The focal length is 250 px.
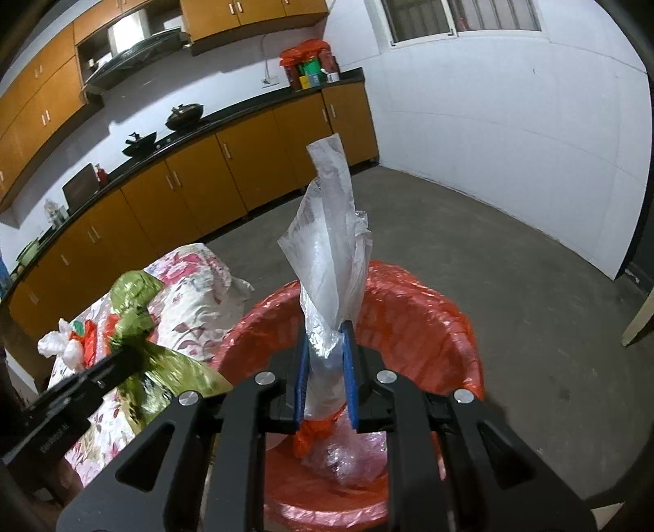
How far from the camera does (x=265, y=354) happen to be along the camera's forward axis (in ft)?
0.995

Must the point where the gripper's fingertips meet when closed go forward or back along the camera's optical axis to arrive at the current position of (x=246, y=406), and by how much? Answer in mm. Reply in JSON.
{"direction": "back", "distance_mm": 66}

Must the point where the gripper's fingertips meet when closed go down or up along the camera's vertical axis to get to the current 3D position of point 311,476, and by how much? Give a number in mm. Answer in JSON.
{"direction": "down", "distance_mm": 252}

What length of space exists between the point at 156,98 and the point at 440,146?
219.1cm

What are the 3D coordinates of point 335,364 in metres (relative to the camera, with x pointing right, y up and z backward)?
(0.004, -0.042, -0.103)

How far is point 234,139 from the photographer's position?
4.685ft

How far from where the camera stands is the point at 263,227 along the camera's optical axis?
1.637m

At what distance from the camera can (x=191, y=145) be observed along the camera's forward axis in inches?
51.79

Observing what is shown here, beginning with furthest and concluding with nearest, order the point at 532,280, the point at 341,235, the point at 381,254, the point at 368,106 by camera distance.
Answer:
the point at 368,106, the point at 381,254, the point at 532,280, the point at 341,235

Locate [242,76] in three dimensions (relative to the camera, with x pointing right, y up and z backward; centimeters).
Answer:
(-71.5, 160.5, -160.3)

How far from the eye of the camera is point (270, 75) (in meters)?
1.693

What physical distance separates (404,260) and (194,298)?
0.885 m

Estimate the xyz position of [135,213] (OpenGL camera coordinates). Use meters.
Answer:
(-1.302, 0.362, -1.324)

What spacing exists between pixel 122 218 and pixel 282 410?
1890 mm

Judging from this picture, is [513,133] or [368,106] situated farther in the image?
[368,106]

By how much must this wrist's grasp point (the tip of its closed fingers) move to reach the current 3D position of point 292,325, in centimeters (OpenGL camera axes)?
(-4.7, -4.1, -19.7)

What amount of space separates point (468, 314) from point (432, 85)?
1.252m

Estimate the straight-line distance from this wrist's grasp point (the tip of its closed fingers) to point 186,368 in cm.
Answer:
9.3

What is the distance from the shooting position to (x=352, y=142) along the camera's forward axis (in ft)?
5.862

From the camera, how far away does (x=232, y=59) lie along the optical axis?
1.474 meters

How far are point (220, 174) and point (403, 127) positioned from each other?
1290mm

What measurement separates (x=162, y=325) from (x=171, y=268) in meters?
0.175

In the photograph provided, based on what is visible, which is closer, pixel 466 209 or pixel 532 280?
pixel 532 280

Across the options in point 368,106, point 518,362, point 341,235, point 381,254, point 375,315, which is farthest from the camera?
point 368,106

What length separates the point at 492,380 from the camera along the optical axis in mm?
558

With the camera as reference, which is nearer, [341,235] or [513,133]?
[341,235]

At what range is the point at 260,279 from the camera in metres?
1.227
